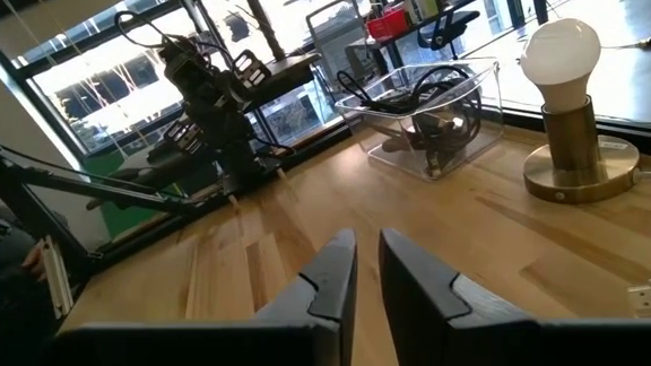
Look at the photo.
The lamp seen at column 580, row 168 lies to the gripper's right.
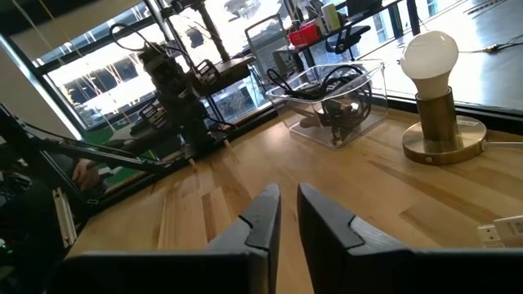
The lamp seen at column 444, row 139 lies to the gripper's right.
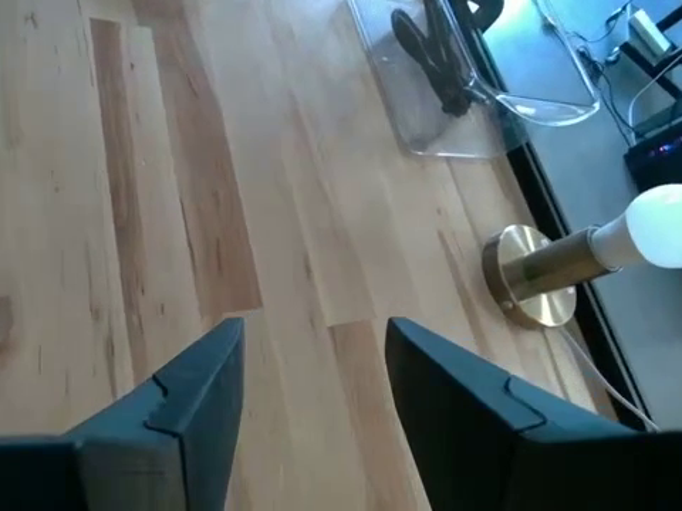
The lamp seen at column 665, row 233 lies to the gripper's right.
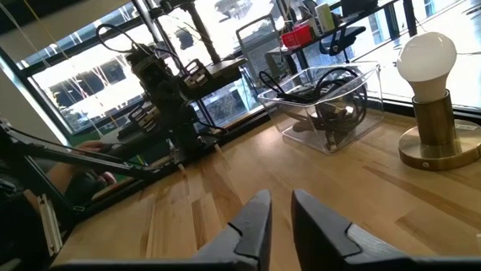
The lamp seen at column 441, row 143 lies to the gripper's right.
